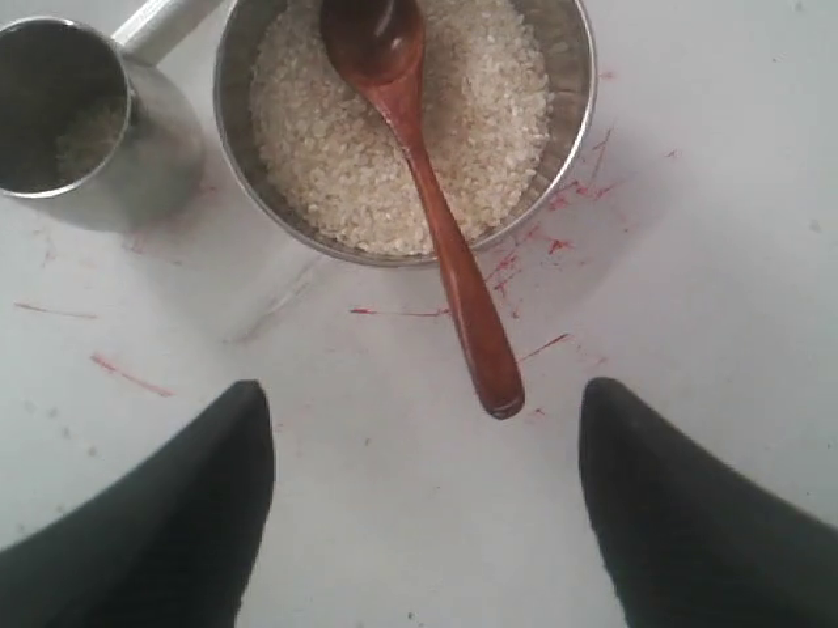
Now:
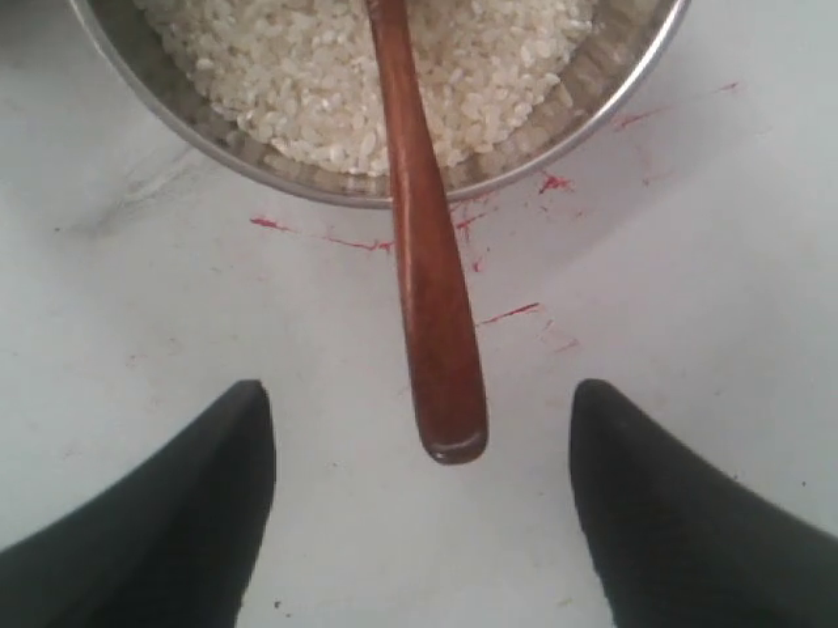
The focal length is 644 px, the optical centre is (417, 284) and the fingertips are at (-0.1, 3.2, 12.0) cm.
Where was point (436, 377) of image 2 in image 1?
[481, 357]
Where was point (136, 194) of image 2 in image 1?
[273, 308]
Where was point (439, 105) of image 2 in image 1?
[459, 202]
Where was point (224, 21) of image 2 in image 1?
[321, 181]
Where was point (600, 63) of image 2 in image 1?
[558, 154]
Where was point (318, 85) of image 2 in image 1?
[382, 206]
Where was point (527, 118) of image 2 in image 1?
[519, 199]
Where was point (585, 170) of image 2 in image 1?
[579, 231]
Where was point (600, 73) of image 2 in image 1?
[559, 160]
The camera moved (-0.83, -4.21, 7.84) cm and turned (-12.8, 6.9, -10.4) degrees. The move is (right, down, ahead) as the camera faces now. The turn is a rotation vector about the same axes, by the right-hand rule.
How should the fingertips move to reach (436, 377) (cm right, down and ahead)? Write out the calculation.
Match in image 1: (481, 357)
Lens distortion: small
Without the rotation = (481, 357) rotated by (12.8, -6.9, 10.4) degrees = (402, 216)
Parallax in y = 216 − 377 = -161 px
Pixels from centre = 216 − 284 = -68 px
Depth = (focal length × move down − pixels from centre × move ahead) ÷ parallax = (644 × (-4.21) − (-68) × 7.84) ÷ (-161) = (-2711.24 − (-533.12)) ÷ (-161) = -2178.12 ÷ (-161) = 13.5 cm
Right of the camera = (x − centre x) × depth ÷ focal length = (436 − 417) × 13.5 ÷ 644 = 0.4 cm
Down from the camera = (y − centre y) × depth ÷ focal length = (377 − 284) × 13.5 ÷ 644 = 1.9 cm
Offset = (right, down, depth) − fingertips = (0.4, 1.9, 13.5) − (-0.1, 3.2, 12.0) = (0.5, -1.3, 1.5) cm
Is that point where the fingertips would close? no
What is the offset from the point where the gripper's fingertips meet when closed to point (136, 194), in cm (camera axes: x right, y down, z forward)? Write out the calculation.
Match in image 1: (273, 308)
Lens distortion: small
Without the rotation = (273, 308) rotated by (12.8, -6.9, 10.4) degrees = (196, 126)
Parallax in y = 126 − 194 = -68 px
Pixels from centre = 126 − 284 = -158 px
Depth = (focal length × move down − pixels from centre × move ahead) ÷ parallax = (644 × (-4.21) − (-158) × 7.84) ÷ (-68) = (-2711.24 − (-1238.72)) ÷ (-68) = -1472.52 ÷ (-68) = 21.7 cm
Right of the camera = (x − centre x) × depth ÷ focal length = (136 − 417) × 21.7 ÷ 644 = -9.5 cm
Down from the camera = (y − centre y) × depth ÷ focal length = (194 − 284) × 21.7 ÷ 644 = -3.0 cm
Offset = (right, down, depth) − fingertips = (-9.5, -3.0, 21.7) − (-0.1, 3.2, 12.0) = (-9.4, -6.2, 9.7) cm
Is that point where the fingertips would close? no
